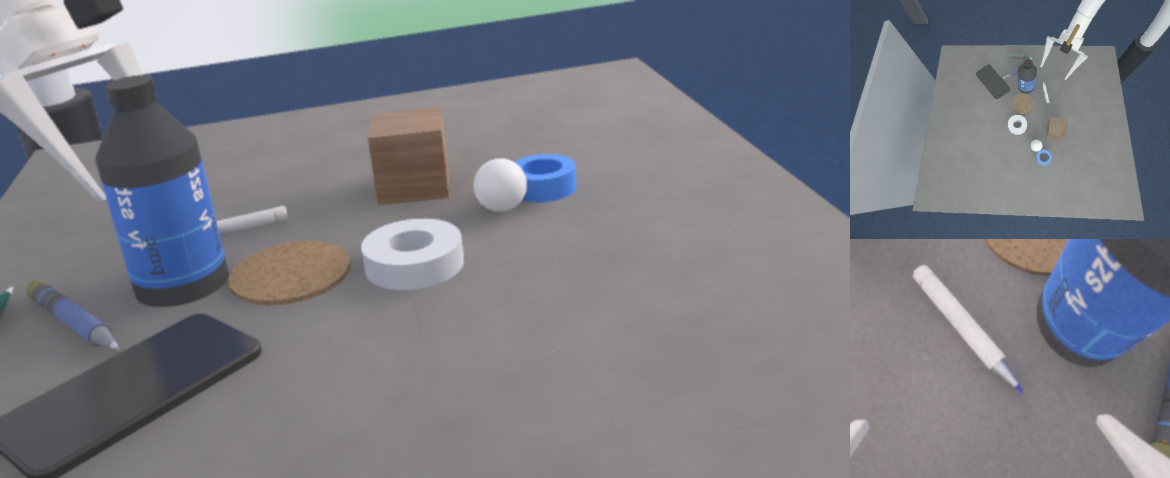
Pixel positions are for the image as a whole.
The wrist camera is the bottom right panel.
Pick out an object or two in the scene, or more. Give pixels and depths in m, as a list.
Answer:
- marker (965, 325): 0.167 m

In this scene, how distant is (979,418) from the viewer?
164 millimetres

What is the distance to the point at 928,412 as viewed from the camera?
0.523 feet

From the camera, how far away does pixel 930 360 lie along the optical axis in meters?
0.169

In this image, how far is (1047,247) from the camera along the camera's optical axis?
20.4 centimetres

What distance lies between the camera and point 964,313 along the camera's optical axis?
0.169m

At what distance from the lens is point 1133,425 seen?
0.178 meters

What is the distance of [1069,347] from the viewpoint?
0.169 m

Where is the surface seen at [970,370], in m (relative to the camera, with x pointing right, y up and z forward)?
(-0.023, -0.007, 0.171)

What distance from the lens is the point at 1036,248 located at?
0.662ft

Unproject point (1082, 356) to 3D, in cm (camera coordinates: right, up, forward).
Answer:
(4.2, 0.1, 17.1)
